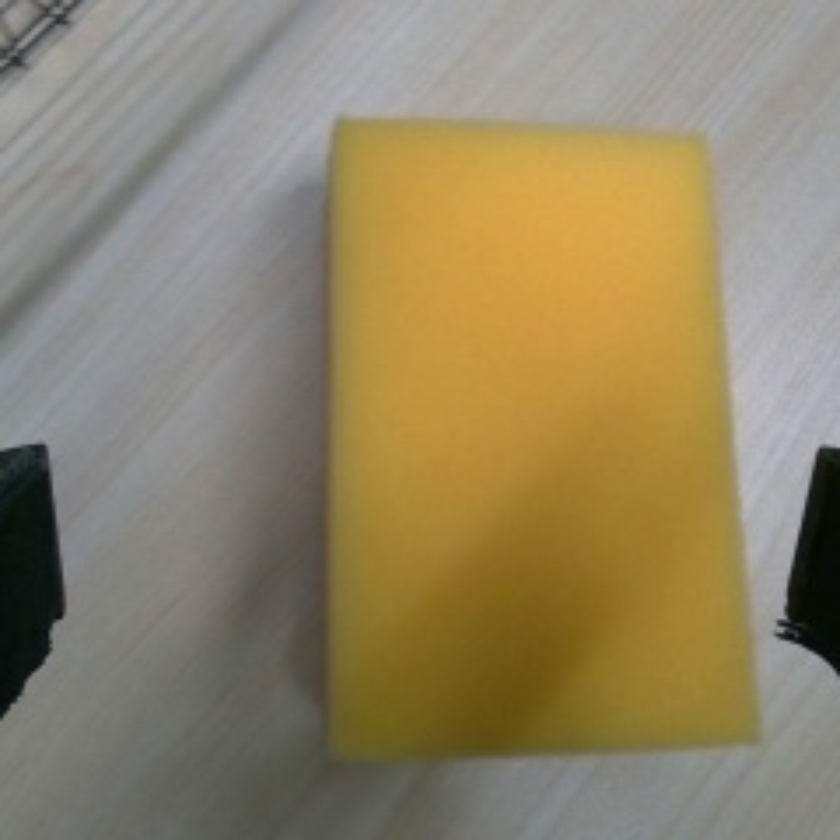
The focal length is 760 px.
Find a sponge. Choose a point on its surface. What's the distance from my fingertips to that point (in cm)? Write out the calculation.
Where the fingertips would meet: pixel (422, 471), depth: about 11.4 cm
Sponge: pixel (526, 428), depth: about 12.7 cm
Forward = object depth - fingertip depth = 12.7 - 11.4 = 1.3 cm
Right of the fingertips: about 1.9 cm
Down from the fingertips: about -0.6 cm
Distance = sqrt(forward^2 + right^2 + down^2) = sqrt(1.3^2 + 1.9^2 + (-0.6)^2) = 2.4 cm
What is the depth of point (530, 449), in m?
0.13
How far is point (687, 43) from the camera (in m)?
0.18
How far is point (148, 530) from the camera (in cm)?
14.9
